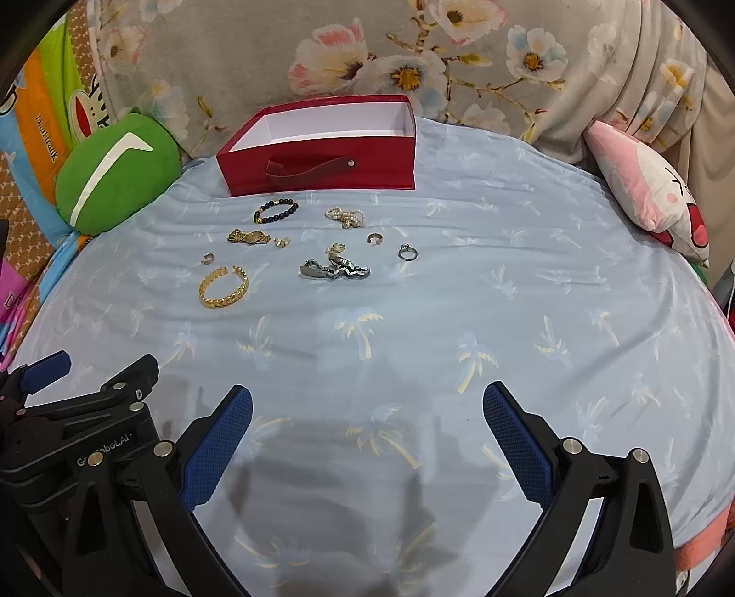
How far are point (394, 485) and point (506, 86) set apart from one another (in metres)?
0.766

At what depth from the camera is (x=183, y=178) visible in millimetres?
523

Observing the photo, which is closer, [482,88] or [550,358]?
[550,358]

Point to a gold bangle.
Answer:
(223,289)

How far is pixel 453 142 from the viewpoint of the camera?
51.1 cm

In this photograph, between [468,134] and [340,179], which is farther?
[468,134]

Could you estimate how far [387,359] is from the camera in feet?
0.728

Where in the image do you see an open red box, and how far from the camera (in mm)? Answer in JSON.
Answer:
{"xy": [320, 160], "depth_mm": 389}

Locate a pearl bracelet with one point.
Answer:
(346, 217)

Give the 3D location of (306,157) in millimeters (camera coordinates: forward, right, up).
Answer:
(385, -98, 232)

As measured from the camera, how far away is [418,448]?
17.3 cm

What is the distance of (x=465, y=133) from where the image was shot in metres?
0.520

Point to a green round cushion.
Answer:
(117, 172)

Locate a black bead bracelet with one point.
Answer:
(276, 211)

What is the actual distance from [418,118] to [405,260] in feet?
1.538

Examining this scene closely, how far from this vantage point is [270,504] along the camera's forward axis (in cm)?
14.7

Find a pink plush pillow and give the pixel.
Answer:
[653,187]

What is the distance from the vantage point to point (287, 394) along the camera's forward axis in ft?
0.664

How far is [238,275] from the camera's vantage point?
297 millimetres

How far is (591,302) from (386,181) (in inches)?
13.54

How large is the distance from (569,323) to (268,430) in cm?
29.1

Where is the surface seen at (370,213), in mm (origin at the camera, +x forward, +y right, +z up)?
(373, 1, 129)

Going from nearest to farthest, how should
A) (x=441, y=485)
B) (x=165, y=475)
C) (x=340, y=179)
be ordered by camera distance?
(x=165, y=475), (x=441, y=485), (x=340, y=179)
